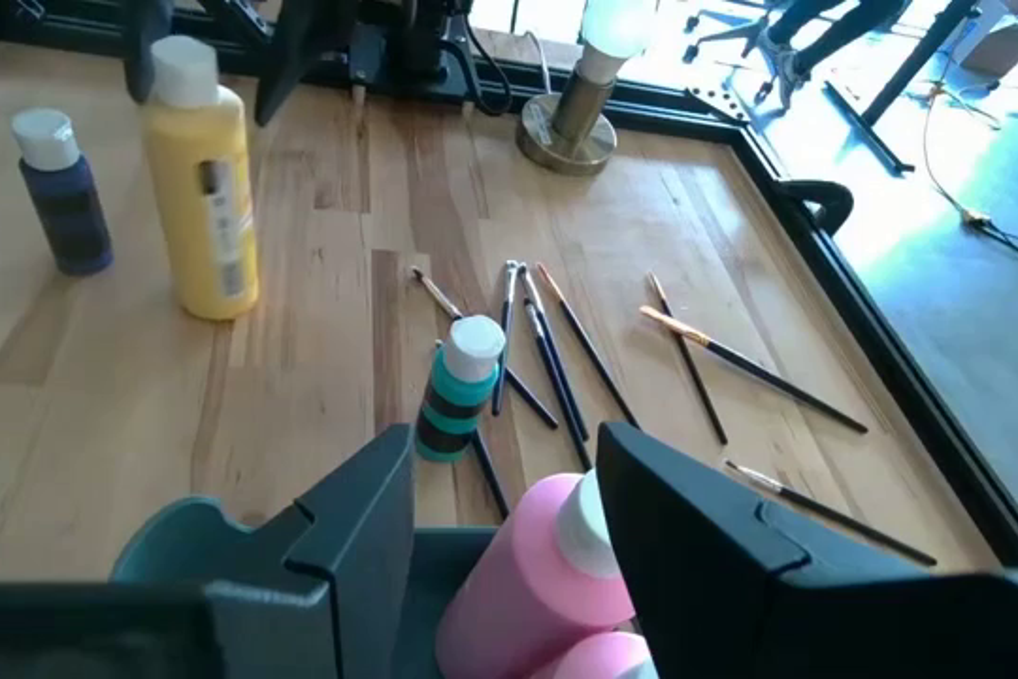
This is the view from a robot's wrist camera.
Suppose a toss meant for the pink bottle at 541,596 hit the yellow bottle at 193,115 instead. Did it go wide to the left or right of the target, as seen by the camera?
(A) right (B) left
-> B
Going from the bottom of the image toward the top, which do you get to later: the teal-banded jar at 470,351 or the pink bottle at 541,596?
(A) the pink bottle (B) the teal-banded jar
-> B
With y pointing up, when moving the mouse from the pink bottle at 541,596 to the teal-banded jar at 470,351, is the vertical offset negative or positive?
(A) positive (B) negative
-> A
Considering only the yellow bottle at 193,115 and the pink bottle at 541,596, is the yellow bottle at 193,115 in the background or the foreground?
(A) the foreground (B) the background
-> B
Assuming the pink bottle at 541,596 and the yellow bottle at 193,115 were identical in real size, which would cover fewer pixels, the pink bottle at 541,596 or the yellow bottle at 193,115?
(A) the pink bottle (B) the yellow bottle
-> B
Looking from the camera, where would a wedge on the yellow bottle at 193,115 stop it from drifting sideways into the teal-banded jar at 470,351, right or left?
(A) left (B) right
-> B
